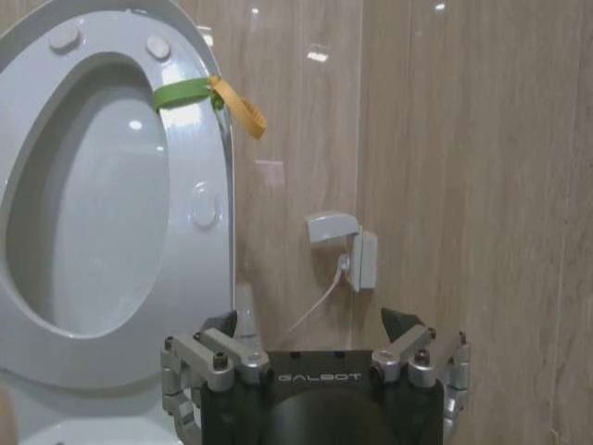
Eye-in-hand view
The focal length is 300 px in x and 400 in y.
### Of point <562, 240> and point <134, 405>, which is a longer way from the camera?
Point <134, 405> is deeper.

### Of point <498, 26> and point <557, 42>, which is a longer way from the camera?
Point <498, 26> is deeper.

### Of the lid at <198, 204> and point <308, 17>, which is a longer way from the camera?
Point <308, 17> is deeper.

